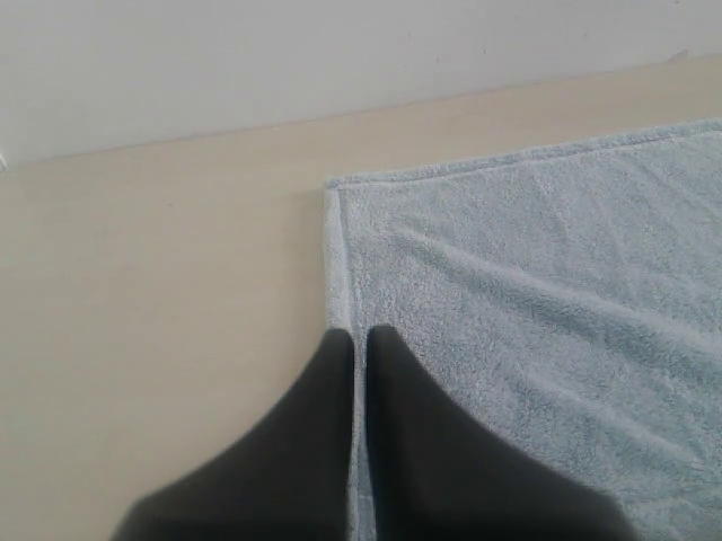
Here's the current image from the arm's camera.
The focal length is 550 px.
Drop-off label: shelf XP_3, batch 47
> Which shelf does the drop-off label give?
shelf XP_3
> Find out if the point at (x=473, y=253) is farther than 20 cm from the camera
yes
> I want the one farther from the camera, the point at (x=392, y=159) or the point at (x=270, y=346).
the point at (x=392, y=159)
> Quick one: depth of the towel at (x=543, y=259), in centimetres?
40.4 cm
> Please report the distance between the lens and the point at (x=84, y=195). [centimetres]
60.3 cm
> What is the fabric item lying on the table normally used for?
It is normally used for drying or wiping things.
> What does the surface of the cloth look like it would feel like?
soft and fuzzy
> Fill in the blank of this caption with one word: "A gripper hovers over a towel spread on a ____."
table
